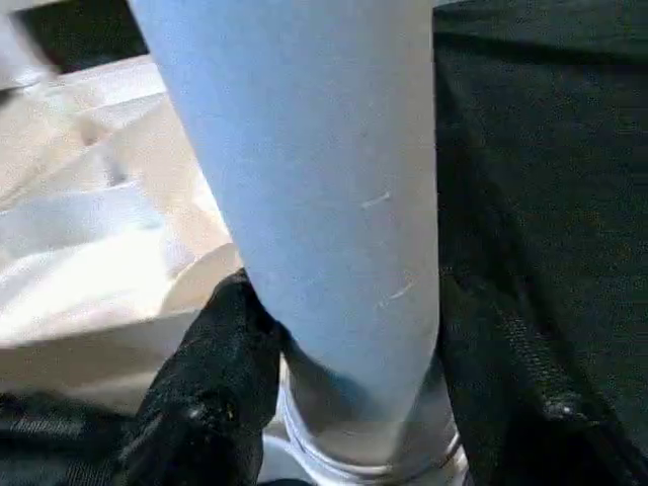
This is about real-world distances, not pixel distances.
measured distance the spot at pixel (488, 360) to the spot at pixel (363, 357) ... 2.4 centimeters
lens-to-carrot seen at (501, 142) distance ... Not visible
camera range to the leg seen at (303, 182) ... 6.1 centimeters
